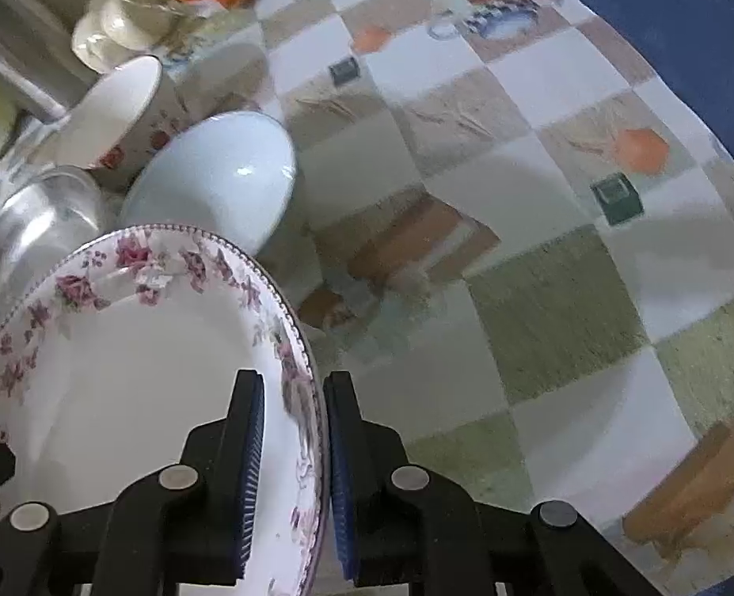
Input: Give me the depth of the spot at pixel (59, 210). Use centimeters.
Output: 30.1 cm.
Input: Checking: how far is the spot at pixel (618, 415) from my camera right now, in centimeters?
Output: 17.3 cm.
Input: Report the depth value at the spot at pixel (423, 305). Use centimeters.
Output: 22.2 cm.
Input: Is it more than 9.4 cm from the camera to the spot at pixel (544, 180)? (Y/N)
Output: Y.
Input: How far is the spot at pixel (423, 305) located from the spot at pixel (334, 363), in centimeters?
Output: 4.9 cm.
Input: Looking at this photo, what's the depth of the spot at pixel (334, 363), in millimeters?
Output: 227 mm.
